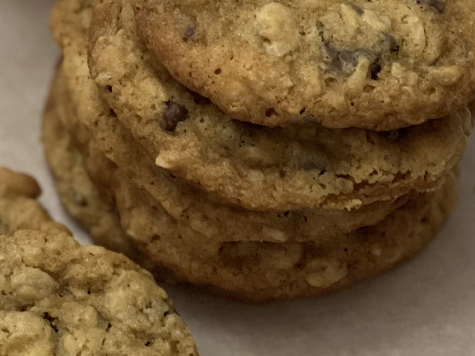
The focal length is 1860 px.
The cookie located at <268, 257> lies at roughly 374 millimeters from the camera.
